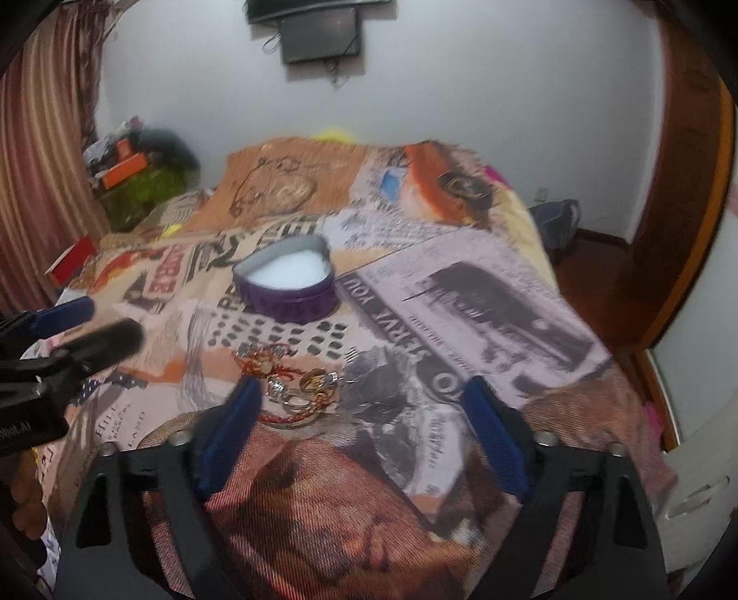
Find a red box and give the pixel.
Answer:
(74, 257)

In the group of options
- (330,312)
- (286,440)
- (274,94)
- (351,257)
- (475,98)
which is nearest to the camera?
(286,440)

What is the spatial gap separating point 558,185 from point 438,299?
1.682m

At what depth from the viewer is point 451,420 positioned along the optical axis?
143mm

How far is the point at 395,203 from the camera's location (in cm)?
57.6

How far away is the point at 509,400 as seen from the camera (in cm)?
14.6

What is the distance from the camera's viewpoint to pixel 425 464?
127 millimetres

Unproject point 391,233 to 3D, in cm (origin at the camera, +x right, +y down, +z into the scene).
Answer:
(3.9, -8.7, 34.0)

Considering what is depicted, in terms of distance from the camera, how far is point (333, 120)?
4.127ft

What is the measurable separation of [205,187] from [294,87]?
88.0 centimetres

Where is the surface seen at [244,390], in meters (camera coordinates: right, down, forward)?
(-0.042, 0.031, 0.095)

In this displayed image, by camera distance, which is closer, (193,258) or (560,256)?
(193,258)

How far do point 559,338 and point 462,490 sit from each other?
0.460 feet

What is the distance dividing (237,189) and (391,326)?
2.005 ft

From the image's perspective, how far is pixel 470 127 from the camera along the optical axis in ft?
3.890

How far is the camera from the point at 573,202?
3.788 ft

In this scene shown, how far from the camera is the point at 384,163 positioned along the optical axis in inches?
29.48

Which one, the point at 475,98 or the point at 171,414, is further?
the point at 475,98
